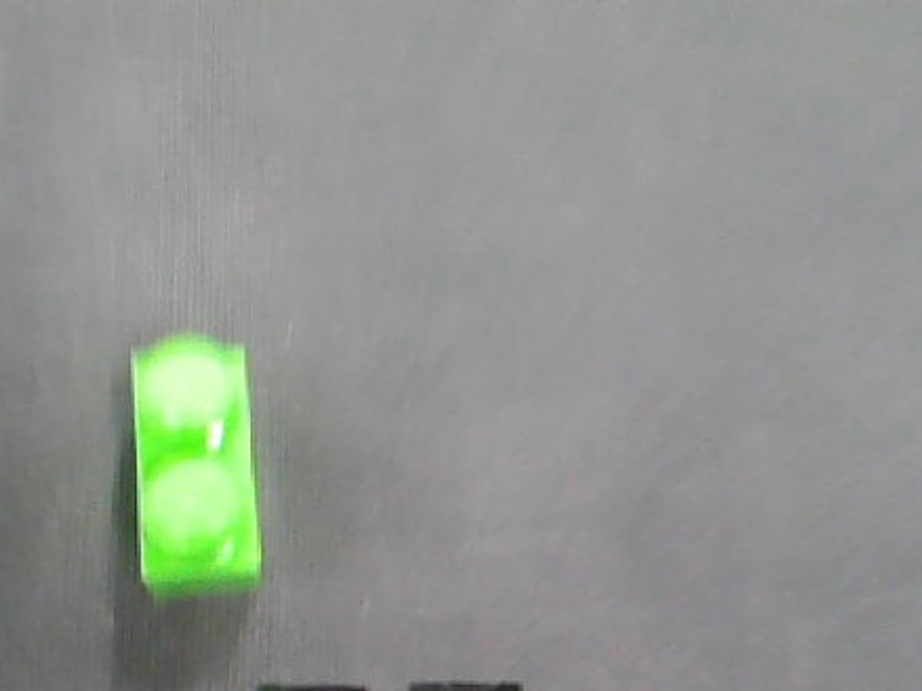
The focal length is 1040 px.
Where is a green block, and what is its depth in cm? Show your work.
Location: (198, 542)
Edges: (137, 468), (252, 458)
Size in the image = √((252 − 137)² + (468 − 458)²) = 115 px
True size ≈ 3.2 cm
Depth = focal length × true size ÷ size in the image = 1040 × 3.2 ÷ 115 = 28.9 cm
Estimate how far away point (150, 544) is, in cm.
27.5
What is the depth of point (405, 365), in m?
0.335
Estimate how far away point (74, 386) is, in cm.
32.2
